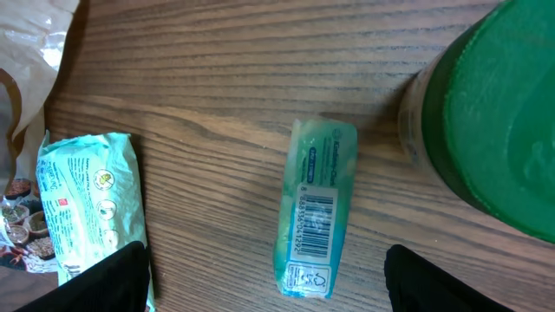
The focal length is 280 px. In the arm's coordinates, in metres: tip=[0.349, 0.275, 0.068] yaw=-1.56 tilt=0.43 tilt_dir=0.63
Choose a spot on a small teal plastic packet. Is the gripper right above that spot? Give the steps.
Small teal plastic packet: at (316, 209)
Where the gripper would land: (288, 234)
Error right in the image ≈ 0.011 m
Error up in the image ≈ 0.012 m
Image right, in the arm's axes = (cos(yaw), sin(yaw)) = (cos(-1.56), sin(-1.56)) = (0.011, -1.000)
Image up, in the arm's axes = (-sin(yaw), cos(yaw)) = (1.000, 0.011)
Move = error right × image right + error up × image up = 0.011 × (0.011, -1.000) + 0.012 × (1.000, 0.011) = (0.012, -0.011) m
Target = tip + move = (0.349, 0.275) + (0.012, -0.011) = (0.361, 0.264) m
Distance to move = √(0.012² + (-0.011)²) = 0.016 m
Lined up (within 0.02 m)? 0.016 < 0.02, so yes
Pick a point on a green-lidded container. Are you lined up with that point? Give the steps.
Green-lidded container: at (503, 113)
Where the gripper would land: (288, 234)
Error right in the image ≈ 0.059 m
Error up in the image ≈ 0.047 m
Image right, in the arm's axes = (cos(yaw), sin(yaw)) = (cos(-1.56), sin(-1.56)) = (0.011, -1.000)
Image up, in the arm's axes = (-sin(yaw), cos(yaw)) = (1.000, 0.011)
Move = error right × image right + error up × image up = 0.059 × (0.011, -1.000) + 0.047 × (1.000, 0.011) = (0.048, -0.058) m
Target = tip + move = (0.349, 0.275) + (0.048, -0.058) = (0.397, 0.217) m
Distance to move = √(0.048² + (-0.058)²) = 0.075 m
Lined up (within 0.02 m)? 0.075 ≥ 0.02, so no
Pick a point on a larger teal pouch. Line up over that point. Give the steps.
Larger teal pouch: at (87, 209)
Where the gripper would land: (288, 234)
Error right in the image ≈ -0.140 m
Error up in the image ≈ -0.007 m, ignoring height (the point only appears above the landing spot because of the viewpoint)
Image right, in the arm's axes = (cos(yaw), sin(yaw)) = (cos(-1.56), sin(-1.56)) = (0.011, -1.000)
Image up, in the arm's axes = (-sin(yaw), cos(yaw)) = (1.000, 0.011)
Move = error right × image right + error up × image up = -0.140 × (0.011, -1.000) + (-0.007) × (1.000, 0.011) = (-0.009, 0.140) m
Target = tip + move = (0.349, 0.275) + (-0.009, 0.140) = (0.340, 0.415) m
Distance to move = √((-0.009)² + 0.140²) = 0.140 m
Already lined up (within 0.02 m)? 0.140 ≥ 0.02, so no
